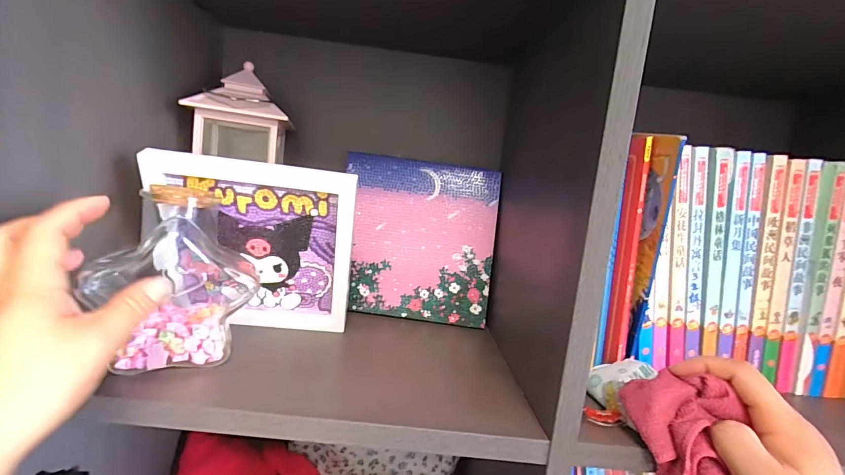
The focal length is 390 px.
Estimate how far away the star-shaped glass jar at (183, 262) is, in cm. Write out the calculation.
Endpoints: (71, 279), (258, 279)
Physical span ≈ 15.1 cm
Span in pixels = 258 - 71 = 187 px
Depth = focal length * physical span / span in pixels = 390 * 15.1 / 187 = 31.5 cm
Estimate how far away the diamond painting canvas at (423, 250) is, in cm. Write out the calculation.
Endpoints: (426, 161), (426, 321)
Physical span ≈ 20.0 cm
Span in pixels = 321 - 161 = 160 px
Depth = focal length * physical span / span in pixels = 390 * 20.0 / 160 = 48.8 cm
